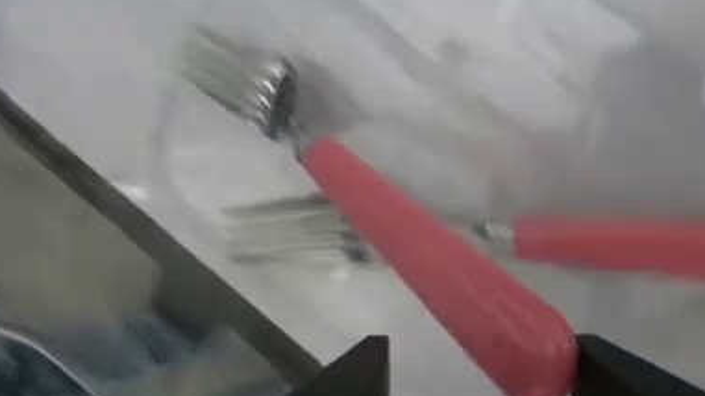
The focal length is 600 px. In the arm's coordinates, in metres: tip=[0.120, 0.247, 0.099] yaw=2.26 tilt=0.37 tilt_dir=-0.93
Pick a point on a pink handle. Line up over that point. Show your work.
Pink handle: pixel (511, 332)
Where the gripper would land: (478, 356)
Error right in the image: about 0.006 m
Error up in the image: about 0.007 m
Image right, in the arm's axes = (cos(yaw), sin(yaw)) = (cos(2.26), sin(2.26)) = (-0.636, 0.772)
Image up, in the arm's axes = (-sin(yaw), cos(yaw)) = (-0.772, -0.636)
Move = error right * image right + error up * image up = 0.006 * (-0.636, 0.772) + 0.007 * (-0.772, -0.636) = (-0.009, 0.000) m
New position = tip + move = (0.120, 0.247) + (-0.009, 0.000) = (0.111, 0.247) m
Length of the move = sqrt((-0.009)^2 + 0.000^2) = 0.009 m
Lined up before moving (within 0.02 m)? 0.009 < 0.02, so yes
